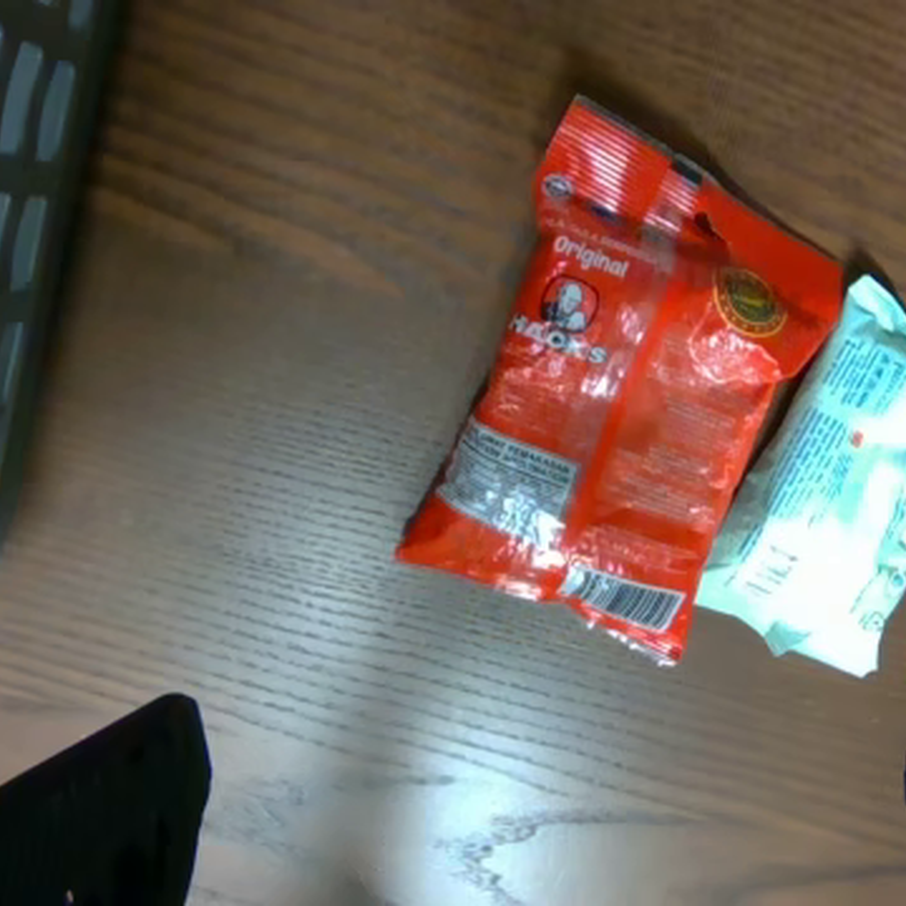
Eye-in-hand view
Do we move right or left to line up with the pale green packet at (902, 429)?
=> right
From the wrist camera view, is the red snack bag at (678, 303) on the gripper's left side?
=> nope
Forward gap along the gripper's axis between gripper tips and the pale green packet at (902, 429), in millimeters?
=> approximately 188 mm
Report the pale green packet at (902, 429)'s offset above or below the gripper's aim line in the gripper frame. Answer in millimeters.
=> down: 45 mm
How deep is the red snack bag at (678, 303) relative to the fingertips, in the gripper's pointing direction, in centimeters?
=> approximately 18.3 cm
